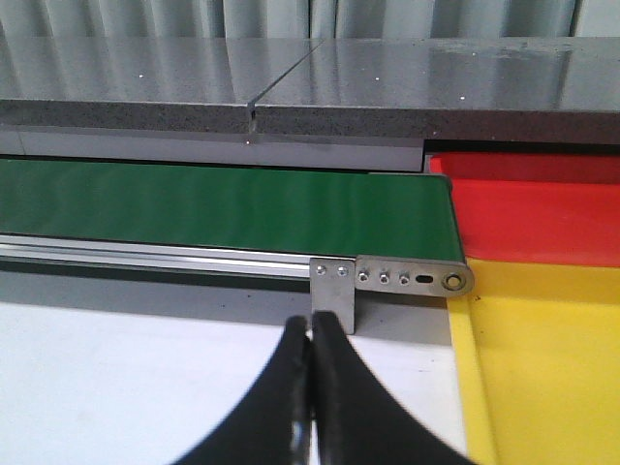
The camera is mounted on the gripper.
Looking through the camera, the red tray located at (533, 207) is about 0.54 meters away.
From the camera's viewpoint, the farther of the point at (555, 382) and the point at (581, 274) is the point at (581, 274).
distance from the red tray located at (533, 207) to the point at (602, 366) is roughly 0.25 meters
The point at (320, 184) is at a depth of 0.45 meters.
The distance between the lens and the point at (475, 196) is 0.57 meters.
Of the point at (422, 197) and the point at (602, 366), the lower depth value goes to the point at (602, 366).
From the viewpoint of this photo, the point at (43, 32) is 1.39 meters away.
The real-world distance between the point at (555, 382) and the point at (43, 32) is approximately 1.56 meters.
